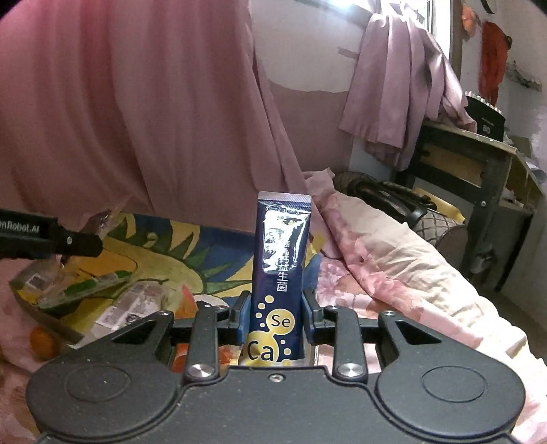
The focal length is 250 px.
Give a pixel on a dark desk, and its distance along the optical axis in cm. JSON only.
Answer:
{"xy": [478, 163], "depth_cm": 49.3}

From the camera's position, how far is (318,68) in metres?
0.525

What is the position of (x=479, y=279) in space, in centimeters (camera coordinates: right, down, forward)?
(127.9, 27.8, 121.6)

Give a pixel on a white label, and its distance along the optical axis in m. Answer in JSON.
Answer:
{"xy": [137, 304], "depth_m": 0.186}

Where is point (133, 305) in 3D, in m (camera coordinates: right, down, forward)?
(-0.117, 0.057, 0.180)

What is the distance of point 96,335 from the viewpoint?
0.412 feet

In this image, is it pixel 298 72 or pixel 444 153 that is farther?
pixel 444 153

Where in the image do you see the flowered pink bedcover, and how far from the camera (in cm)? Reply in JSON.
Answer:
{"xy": [393, 273], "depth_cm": 31.6}

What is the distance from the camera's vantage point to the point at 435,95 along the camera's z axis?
0.520 metres

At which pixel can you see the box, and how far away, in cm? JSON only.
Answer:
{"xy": [163, 259], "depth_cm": 34.1}

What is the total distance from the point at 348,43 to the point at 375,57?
0.082 metres

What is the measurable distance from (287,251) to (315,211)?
1.033 feet

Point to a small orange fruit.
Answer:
(43,338)

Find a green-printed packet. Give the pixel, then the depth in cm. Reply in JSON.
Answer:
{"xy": [85, 282], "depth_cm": 21.7}

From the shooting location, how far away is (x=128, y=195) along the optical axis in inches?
16.89

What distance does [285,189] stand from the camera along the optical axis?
474mm

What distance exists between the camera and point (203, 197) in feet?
1.562

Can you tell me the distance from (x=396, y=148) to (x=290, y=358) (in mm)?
668

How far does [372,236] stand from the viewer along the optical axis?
0.373 meters

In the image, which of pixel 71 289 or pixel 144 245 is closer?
pixel 71 289

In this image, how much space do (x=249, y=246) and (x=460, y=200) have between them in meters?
0.572

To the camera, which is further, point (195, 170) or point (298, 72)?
point (298, 72)

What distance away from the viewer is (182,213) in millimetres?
478
